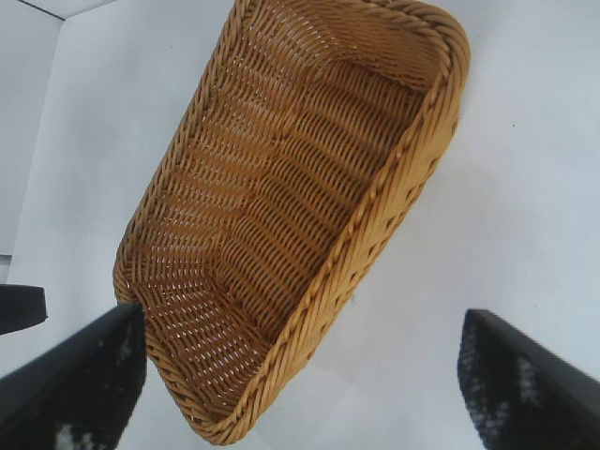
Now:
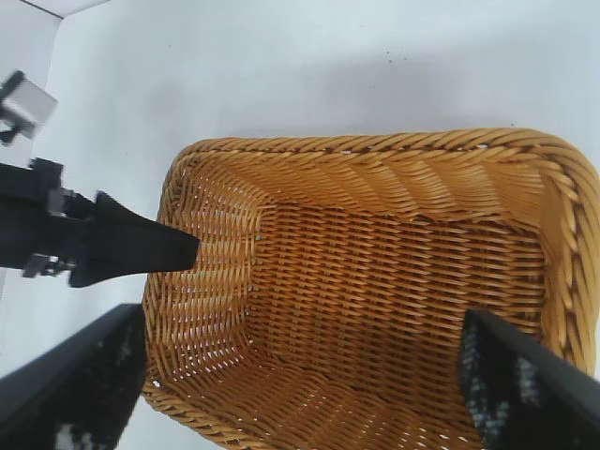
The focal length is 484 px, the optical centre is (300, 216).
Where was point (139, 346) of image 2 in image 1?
on the gripper
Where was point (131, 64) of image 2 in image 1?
[130, 64]
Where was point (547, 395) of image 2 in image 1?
on the gripper
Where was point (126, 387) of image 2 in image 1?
on the gripper
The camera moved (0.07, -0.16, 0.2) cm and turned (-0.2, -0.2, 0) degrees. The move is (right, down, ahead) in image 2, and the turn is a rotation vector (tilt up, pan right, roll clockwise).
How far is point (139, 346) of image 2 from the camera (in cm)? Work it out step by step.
Same point in image 1: it moves with the camera, so can't triangulate
Estimated depth ≈ 11.7 cm
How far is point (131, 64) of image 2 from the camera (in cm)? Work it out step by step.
Same point in image 1: (130, 64)
Lens distortion: small
Corrected for the turn = (130, 64) rotated by (0.2, 0.2, 0) degrees = (132, 62)
Parallax in y = 62 - 64 = -2 px, too small to triangulate
Estimated depth ≈ 55.4 cm
